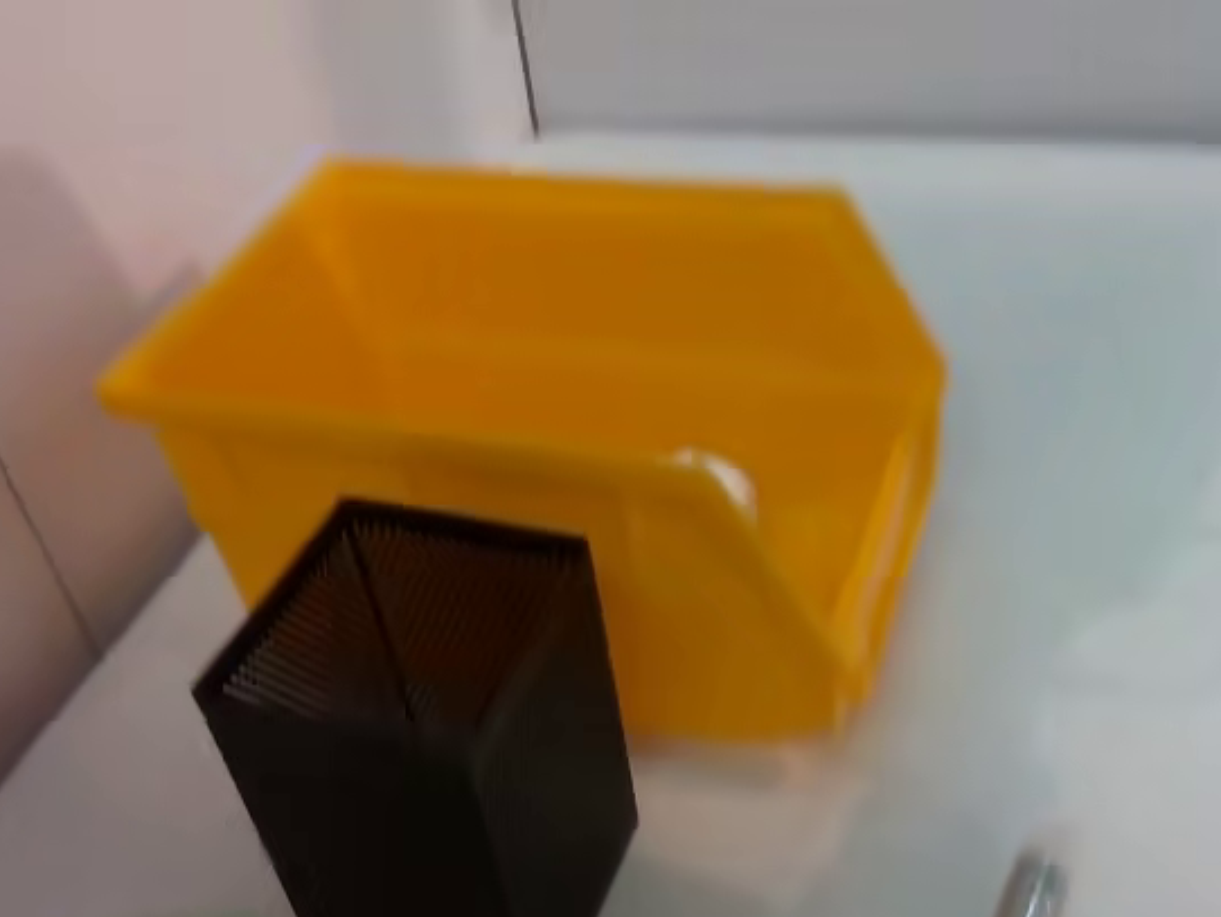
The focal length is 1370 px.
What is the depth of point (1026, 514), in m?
0.482
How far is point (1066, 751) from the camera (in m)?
0.406
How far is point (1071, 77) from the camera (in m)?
0.664
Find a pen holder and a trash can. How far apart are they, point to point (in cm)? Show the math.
Pen holder: pixel (429, 778), depth ~ 29.6 cm
Trash can: pixel (555, 384), depth ~ 48.6 cm
Offset across the image ~ 11.0 cm
Depth offset = 48.6 - 29.6 = 19.0 cm
Total distance = sqrt(offset across the image**2 + depth offset**2) = sqrt(11.0**2 + 19.0**2) = 22.0 cm
